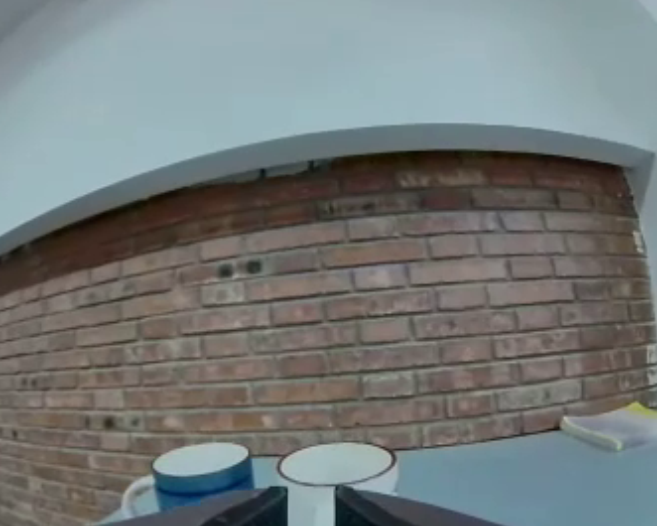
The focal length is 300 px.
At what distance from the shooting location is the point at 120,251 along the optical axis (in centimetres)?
73.1

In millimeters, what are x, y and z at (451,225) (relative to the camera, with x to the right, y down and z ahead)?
(275, -92, 679)

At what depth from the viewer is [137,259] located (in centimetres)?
71.8

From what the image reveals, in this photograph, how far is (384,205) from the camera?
0.702m

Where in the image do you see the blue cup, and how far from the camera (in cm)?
(201, 477), 14.5 cm

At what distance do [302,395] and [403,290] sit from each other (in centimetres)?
31.4

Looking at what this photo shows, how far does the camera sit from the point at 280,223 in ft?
2.324

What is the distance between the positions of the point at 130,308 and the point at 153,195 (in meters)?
0.296

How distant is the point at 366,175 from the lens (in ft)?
2.383

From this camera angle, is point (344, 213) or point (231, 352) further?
point (344, 213)

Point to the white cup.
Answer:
(336, 471)

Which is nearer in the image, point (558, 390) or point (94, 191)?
point (558, 390)

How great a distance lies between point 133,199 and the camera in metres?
0.711

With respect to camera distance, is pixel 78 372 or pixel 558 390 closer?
pixel 558 390

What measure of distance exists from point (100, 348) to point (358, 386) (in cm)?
68.5

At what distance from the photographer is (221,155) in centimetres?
63.4

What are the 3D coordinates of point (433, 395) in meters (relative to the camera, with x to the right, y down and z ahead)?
(0.227, 0.269, 0.574)

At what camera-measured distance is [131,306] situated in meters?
0.683

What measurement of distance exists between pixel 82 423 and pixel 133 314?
366 mm
